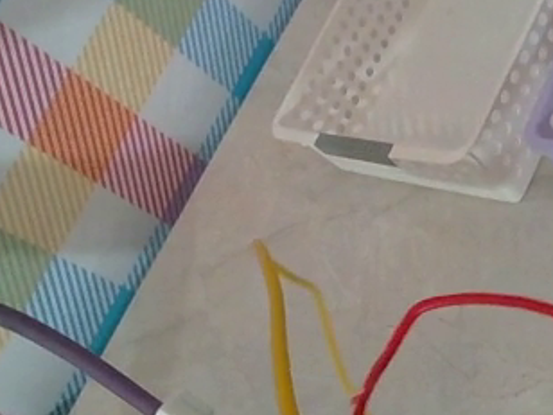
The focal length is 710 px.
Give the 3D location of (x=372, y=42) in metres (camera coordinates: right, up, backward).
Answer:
(0.086, 0.147, -0.626)

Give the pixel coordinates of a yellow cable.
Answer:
[280, 362]

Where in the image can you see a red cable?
(469, 300)

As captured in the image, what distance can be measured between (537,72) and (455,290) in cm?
15.6

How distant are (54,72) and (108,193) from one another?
0.138 m

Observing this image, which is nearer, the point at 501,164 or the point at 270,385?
the point at 501,164

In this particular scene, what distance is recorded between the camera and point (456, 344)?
1.512 ft

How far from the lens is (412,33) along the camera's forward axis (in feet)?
2.099

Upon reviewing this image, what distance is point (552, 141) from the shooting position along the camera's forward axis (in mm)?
382

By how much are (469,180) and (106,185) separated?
0.451 m

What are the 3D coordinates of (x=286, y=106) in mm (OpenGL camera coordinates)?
(9, 82, -585)

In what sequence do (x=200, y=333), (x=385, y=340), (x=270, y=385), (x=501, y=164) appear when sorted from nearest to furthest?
(x=501, y=164), (x=385, y=340), (x=270, y=385), (x=200, y=333)

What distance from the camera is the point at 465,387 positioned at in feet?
1.444

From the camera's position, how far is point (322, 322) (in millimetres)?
557

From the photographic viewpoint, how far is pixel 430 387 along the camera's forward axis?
45.9 centimetres

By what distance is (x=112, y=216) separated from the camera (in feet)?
2.628

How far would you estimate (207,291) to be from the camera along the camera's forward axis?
0.682 meters

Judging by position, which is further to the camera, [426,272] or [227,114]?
[227,114]

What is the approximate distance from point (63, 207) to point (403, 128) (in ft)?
1.247
